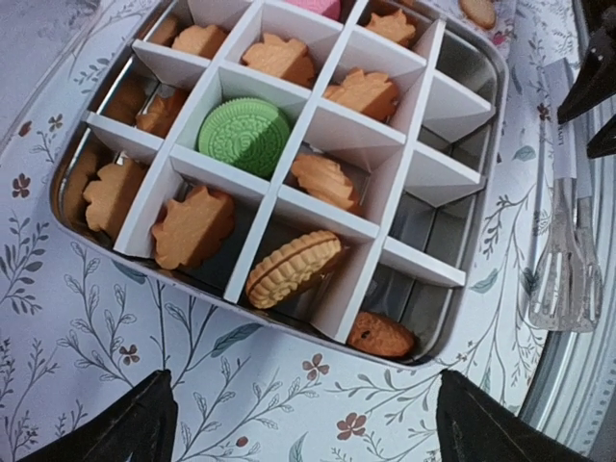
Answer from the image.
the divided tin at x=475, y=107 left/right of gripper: Right
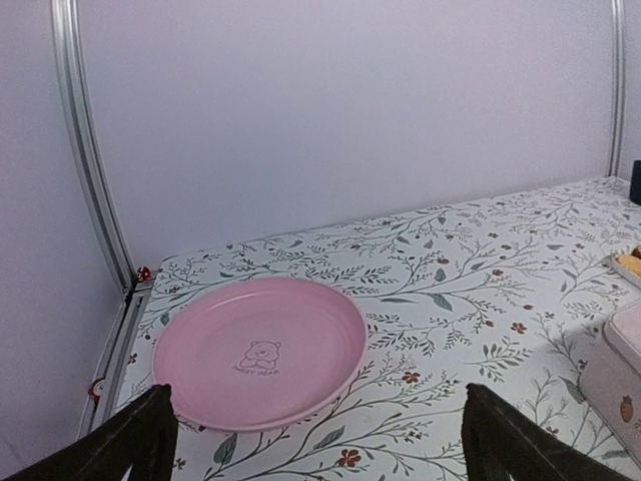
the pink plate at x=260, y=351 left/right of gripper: Left
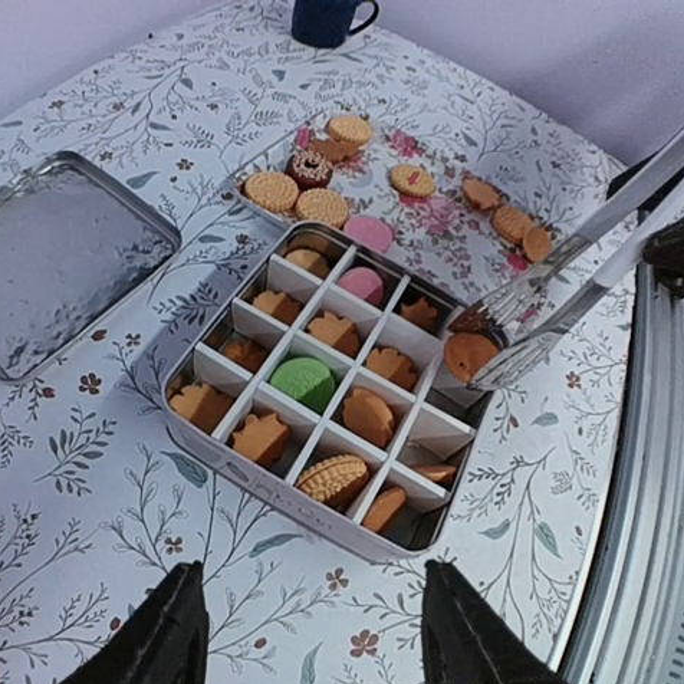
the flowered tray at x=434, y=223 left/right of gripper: Right
